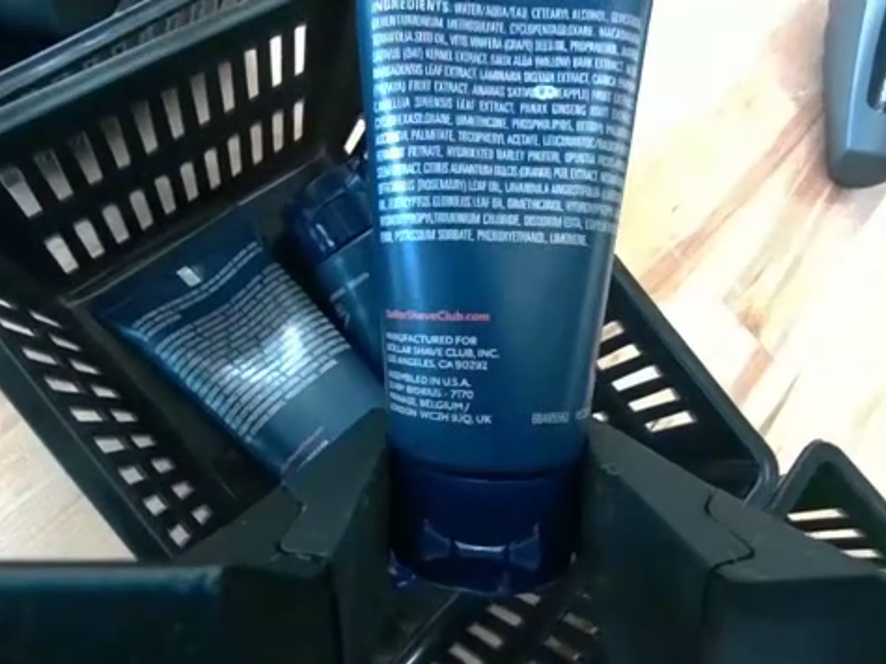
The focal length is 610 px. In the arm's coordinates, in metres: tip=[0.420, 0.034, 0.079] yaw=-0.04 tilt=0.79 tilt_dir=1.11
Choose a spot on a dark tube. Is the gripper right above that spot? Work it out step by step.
Dark tube: pixel (491, 222)
Where the gripper would land: (474, 447)
Gap right in the image ≈ -0.018 m (measured in the arm's xy plane; from this camera angle, the point appears right of the landing spot)
Gap up in the image ≈ 0.020 m
Image right, in the arm's axes = (cos(yaw), sin(yaw)) = (cos(-0.04), sin(-0.04)) = (0.999, -0.040)
Image up, in the arm's axes = (-sin(yaw), cos(yaw)) = (0.040, 0.999)
Move = gap right * image right + gap up * image up = -0.018 * (0.999, -0.040) + 0.020 * (0.040, 0.999) = (-0.017, 0.021) m
Goal = tip + move = (0.420, 0.034) + (-0.017, 0.021) = (0.403, 0.055) m
Length of the move = sqrt((-0.017)^2 + 0.021^2) = 0.027 m
Lined up (within 0.02 m)? 0.027 >= 0.02, so no
